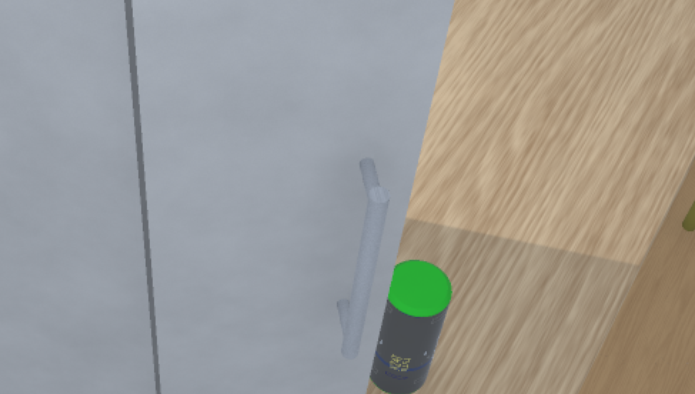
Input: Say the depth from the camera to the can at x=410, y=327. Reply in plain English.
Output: The camera depth at the can at x=410, y=327 is 33.4 inches.
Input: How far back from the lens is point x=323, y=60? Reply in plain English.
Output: Measured from the camera, point x=323, y=60 is 20.2 inches away.
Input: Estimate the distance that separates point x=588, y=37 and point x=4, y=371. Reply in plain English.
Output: The 3D distance between point x=588, y=37 and point x=4, y=371 comes to 30.7 inches.
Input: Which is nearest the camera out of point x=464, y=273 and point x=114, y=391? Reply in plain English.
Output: Of point x=464, y=273 and point x=114, y=391, the camera is closer to point x=114, y=391.
